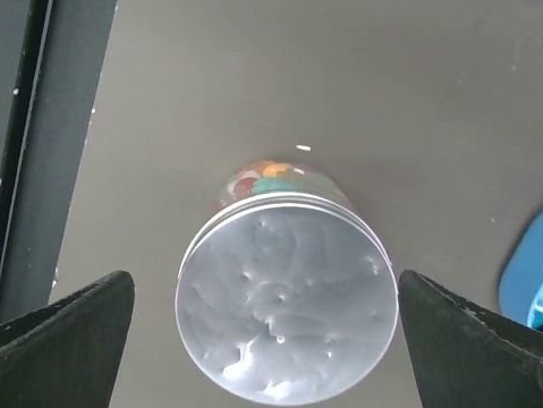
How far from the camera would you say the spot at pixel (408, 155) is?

Around 255 mm.

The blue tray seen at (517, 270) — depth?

Roughly 255 mm.

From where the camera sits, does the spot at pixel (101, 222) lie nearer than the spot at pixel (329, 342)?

No.

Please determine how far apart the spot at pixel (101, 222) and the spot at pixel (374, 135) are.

I get 167 mm.

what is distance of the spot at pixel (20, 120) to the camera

Maybe 251 mm.

